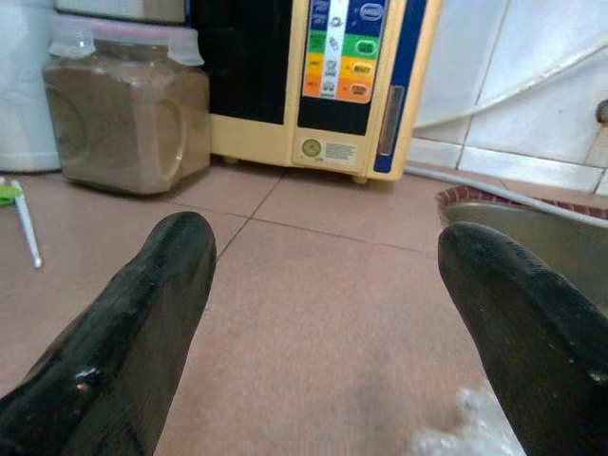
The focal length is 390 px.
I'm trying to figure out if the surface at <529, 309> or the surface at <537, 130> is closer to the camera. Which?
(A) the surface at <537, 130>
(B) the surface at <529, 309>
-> (B) the surface at <529, 309>
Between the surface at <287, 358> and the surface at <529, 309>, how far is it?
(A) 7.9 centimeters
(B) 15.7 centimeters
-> (B) 15.7 centimeters
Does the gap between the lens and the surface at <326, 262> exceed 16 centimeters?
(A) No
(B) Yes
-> (B) Yes
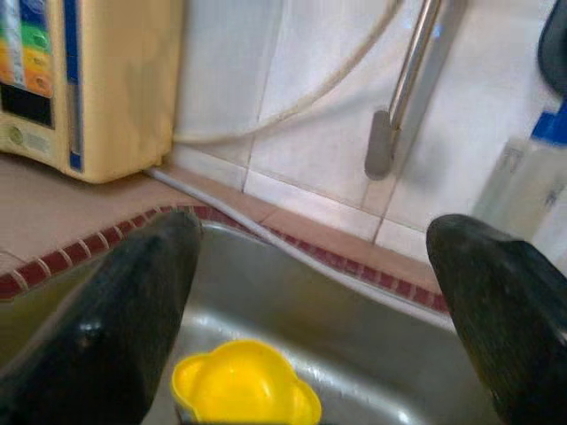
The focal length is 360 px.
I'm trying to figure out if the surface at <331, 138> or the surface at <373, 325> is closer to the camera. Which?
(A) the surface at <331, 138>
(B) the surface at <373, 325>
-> (B) the surface at <373, 325>
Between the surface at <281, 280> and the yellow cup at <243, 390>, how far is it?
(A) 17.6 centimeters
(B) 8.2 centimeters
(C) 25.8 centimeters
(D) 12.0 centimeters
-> (D) 12.0 centimeters
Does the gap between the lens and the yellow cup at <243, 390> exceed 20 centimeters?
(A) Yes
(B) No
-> (A) Yes
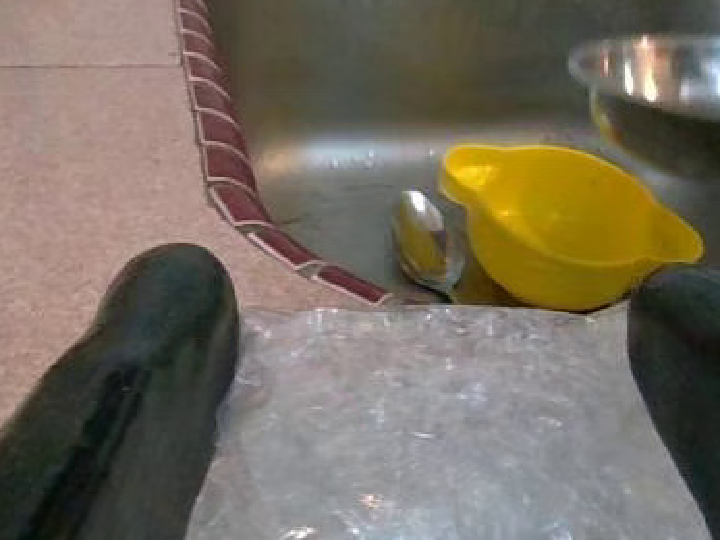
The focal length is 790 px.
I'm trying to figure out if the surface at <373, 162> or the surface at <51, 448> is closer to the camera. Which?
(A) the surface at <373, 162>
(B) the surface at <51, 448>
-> (B) the surface at <51, 448>
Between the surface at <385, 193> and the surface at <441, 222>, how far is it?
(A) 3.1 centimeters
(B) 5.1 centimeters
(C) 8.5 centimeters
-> (B) 5.1 centimeters
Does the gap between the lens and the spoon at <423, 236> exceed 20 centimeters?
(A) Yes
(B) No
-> (A) Yes
